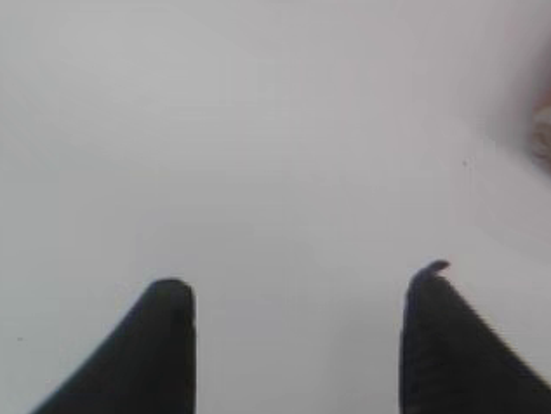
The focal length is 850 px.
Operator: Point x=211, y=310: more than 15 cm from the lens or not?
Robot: yes
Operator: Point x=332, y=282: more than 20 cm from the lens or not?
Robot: yes
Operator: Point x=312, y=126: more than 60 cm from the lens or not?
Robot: no
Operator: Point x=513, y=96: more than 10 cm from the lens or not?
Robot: yes
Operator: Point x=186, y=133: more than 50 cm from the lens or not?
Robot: no
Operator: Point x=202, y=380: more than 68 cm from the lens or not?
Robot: no
